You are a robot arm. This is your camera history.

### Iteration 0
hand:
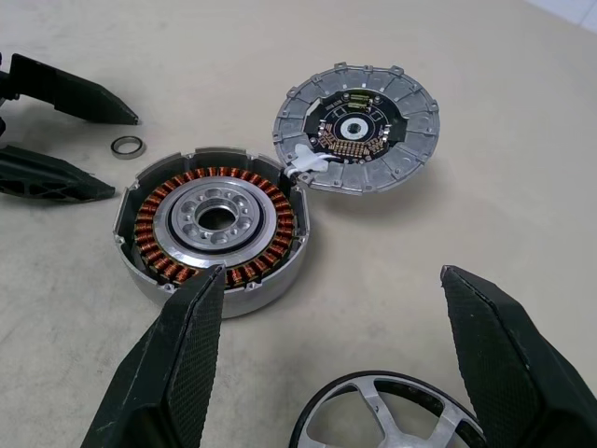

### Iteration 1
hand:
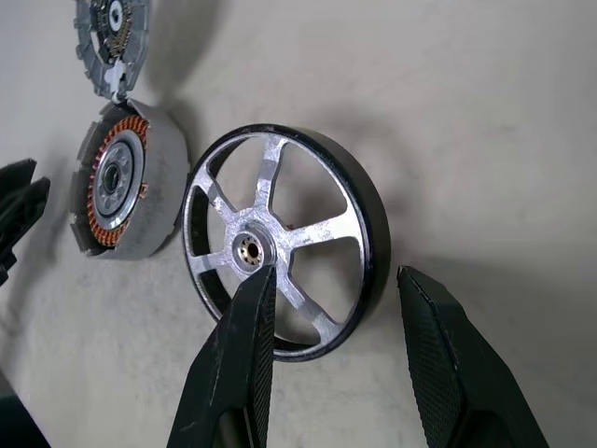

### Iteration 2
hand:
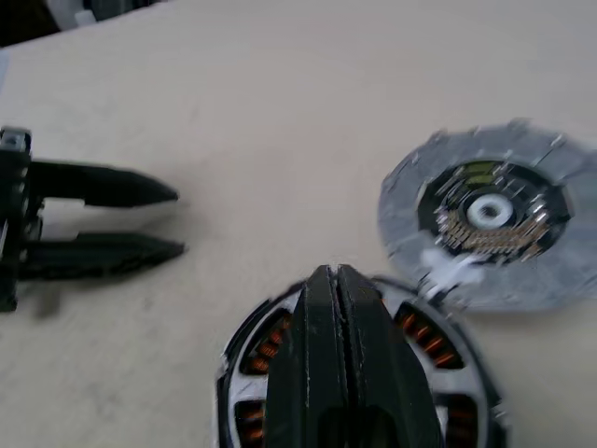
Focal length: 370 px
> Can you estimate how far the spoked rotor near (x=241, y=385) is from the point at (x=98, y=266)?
4.5 inches
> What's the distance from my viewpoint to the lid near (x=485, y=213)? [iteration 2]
6.0 inches
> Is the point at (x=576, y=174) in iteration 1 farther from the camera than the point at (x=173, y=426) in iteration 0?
yes
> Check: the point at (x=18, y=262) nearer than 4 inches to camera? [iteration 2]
no
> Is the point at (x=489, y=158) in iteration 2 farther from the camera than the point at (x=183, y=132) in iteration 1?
no
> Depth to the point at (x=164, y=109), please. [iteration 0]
10.1 inches
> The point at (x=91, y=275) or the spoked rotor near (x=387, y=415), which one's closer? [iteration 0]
the spoked rotor near (x=387, y=415)
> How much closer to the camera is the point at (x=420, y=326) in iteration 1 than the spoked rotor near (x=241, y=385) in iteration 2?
1.0 inches
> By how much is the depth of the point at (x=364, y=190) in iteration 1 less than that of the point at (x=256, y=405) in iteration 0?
1.8 inches
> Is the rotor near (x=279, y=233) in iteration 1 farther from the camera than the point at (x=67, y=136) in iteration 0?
no
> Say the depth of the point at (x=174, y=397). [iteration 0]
2.5 inches
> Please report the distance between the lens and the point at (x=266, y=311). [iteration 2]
4.7 inches
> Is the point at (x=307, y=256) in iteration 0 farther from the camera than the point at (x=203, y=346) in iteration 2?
yes
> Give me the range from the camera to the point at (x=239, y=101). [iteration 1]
7.2 inches
